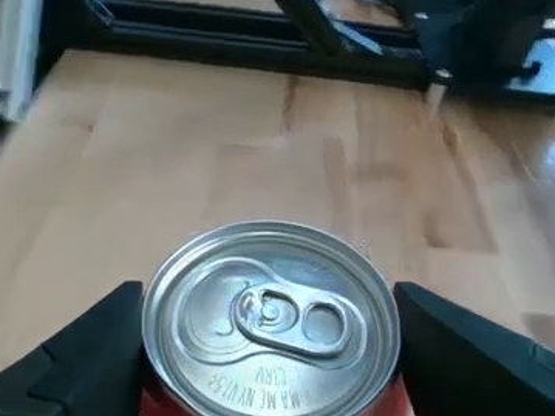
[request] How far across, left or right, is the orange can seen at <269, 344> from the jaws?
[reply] Left: 3 millimeters.
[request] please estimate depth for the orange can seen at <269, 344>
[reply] 95 millimeters.
